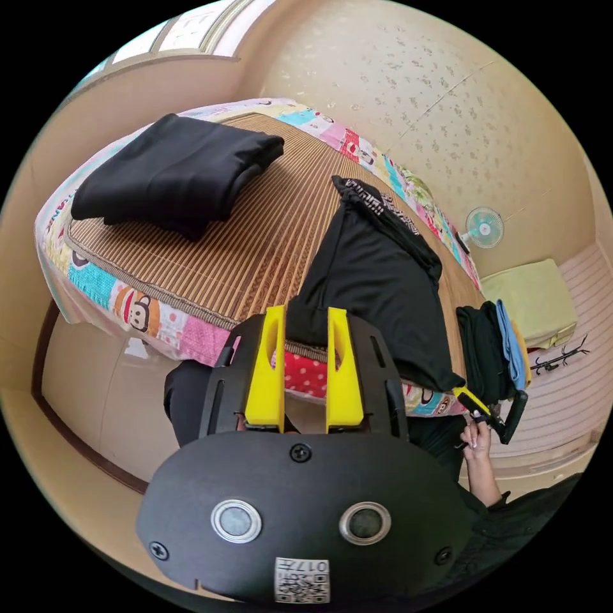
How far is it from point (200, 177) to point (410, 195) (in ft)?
4.004

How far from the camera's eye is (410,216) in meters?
0.663

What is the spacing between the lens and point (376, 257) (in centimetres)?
38.1

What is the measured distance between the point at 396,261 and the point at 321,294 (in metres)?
0.274

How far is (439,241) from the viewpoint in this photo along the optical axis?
2.622ft

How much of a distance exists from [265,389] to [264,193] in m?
0.365

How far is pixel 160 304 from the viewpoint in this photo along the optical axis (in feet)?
0.563

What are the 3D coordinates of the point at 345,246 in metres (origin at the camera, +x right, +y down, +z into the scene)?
(0.073, -0.132, 0.342)

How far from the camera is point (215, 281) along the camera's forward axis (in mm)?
211

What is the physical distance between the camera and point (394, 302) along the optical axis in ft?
1.182

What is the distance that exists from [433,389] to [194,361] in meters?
0.474

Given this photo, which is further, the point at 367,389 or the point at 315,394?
the point at 315,394

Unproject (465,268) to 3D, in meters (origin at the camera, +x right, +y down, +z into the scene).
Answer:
(1.104, -0.309, 0.950)

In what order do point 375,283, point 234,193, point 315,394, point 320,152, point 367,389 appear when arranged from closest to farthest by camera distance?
1. point 367,389
2. point 234,193
3. point 315,394
4. point 375,283
5. point 320,152

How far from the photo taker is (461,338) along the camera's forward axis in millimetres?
518

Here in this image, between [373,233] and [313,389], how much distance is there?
1.256 feet

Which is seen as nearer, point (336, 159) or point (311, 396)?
point (311, 396)

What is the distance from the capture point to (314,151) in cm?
47.6

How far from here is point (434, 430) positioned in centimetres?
44.6

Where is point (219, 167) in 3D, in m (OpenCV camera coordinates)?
(-0.107, -0.174, 0.158)

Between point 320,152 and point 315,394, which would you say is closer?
point 315,394

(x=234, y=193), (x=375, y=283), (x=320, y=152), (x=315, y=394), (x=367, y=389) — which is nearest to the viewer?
(x=367, y=389)

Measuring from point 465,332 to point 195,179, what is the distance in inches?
32.54
